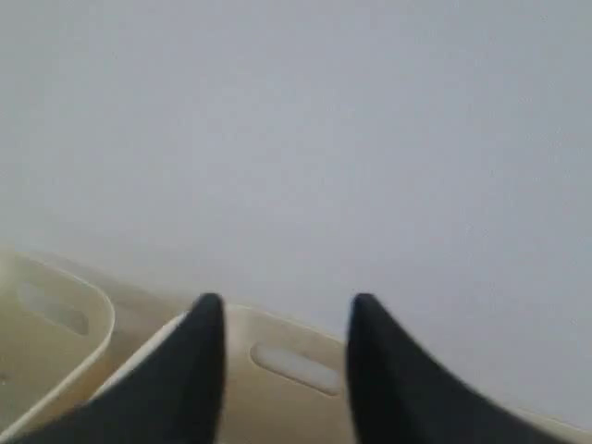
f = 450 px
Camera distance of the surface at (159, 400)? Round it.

It's roughly 7 cm from the lens.

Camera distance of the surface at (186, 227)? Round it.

It's roughly 36 cm from the lens.

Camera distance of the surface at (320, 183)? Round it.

It's roughly 30 cm from the lens.

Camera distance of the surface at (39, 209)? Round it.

It's roughly 40 cm from the lens.

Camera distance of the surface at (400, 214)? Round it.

It's roughly 29 cm from the lens.

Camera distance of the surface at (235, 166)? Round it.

It's roughly 32 cm from the lens.

